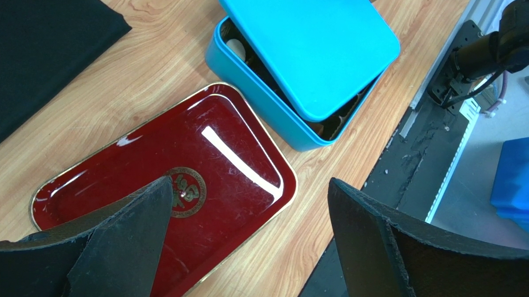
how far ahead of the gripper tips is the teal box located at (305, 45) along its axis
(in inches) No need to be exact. roughly 8in
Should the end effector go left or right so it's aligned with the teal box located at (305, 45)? right
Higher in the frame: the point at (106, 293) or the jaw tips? the jaw tips
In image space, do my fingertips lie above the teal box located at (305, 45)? no
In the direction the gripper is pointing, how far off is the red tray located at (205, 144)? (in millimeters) roughly 136mm
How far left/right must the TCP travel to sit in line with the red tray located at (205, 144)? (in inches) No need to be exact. 2in left
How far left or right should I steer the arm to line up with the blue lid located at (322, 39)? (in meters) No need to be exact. 0.08m right
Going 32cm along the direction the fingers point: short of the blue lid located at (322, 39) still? no
